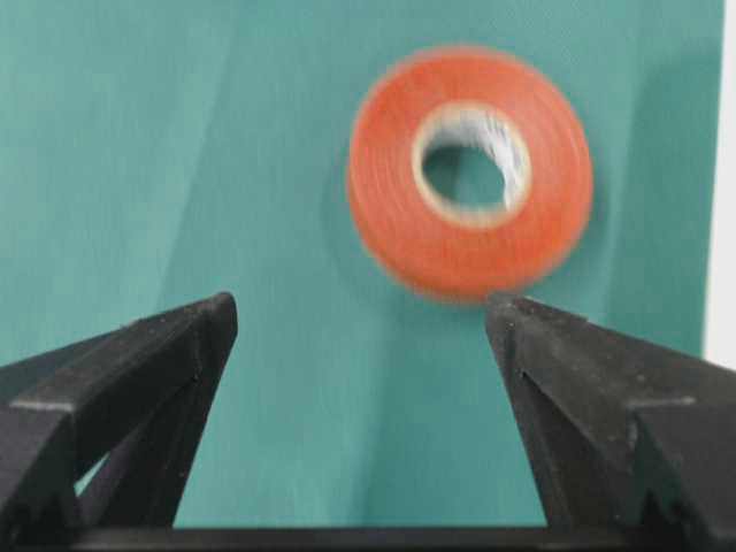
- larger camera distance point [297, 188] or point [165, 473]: Point [297, 188]
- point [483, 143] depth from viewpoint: 240 mm
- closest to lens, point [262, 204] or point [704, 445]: Point [704, 445]
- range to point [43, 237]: 230 mm
